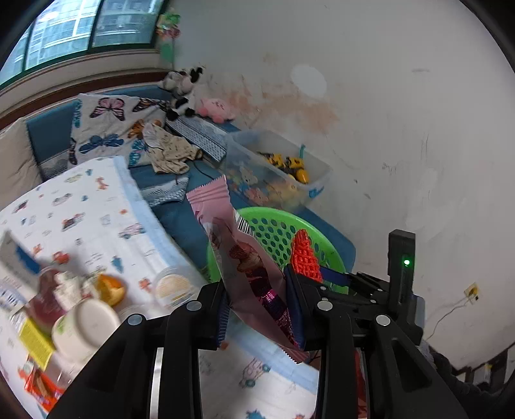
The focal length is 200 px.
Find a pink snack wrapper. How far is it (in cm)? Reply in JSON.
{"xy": [254, 282], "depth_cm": 10.2}
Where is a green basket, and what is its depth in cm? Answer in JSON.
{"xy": [274, 227], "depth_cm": 44.5}
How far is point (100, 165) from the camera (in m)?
0.370
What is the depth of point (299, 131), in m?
0.886
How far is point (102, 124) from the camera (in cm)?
70.3
